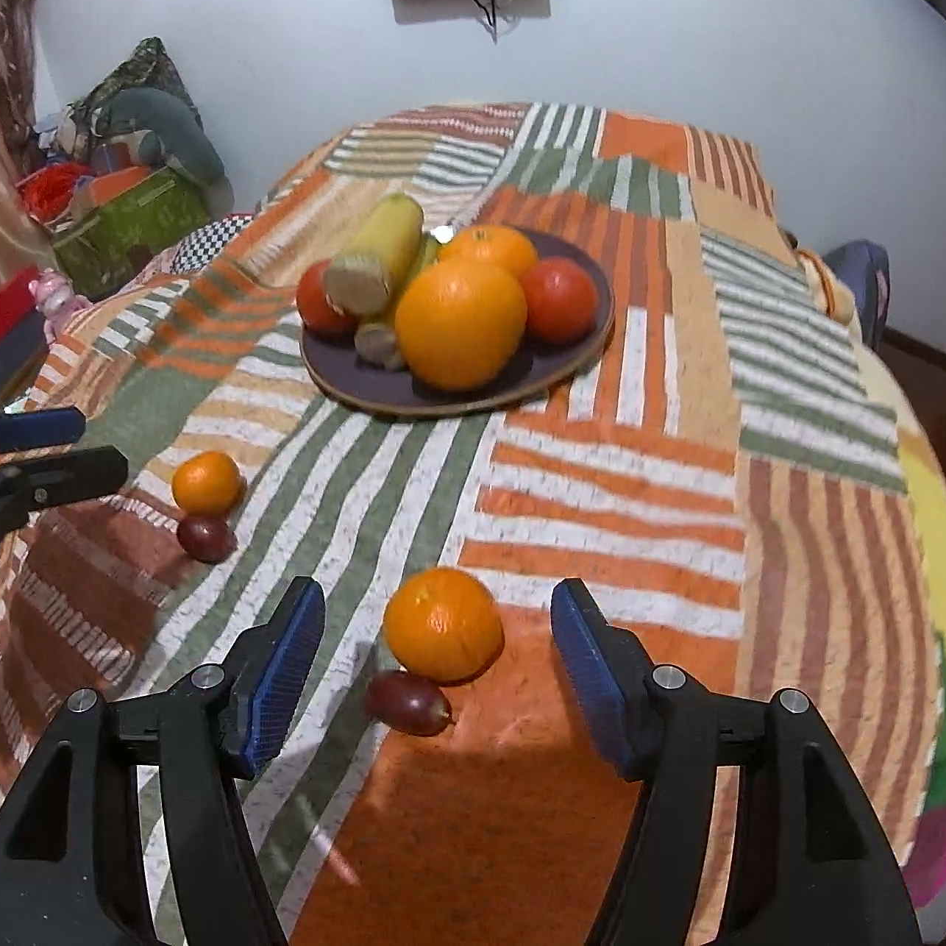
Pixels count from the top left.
The physical width of the small orange at pixel (441, 621) comes out to 3.8 centimeters.
The real-world distance between the small orange at pixel (441, 621) and the red tomato at pixel (560, 293) is approximately 16.8 centimeters.
From where the picture was taken, the red tomato at pixel (560, 293) is about 21.0 centimeters away.
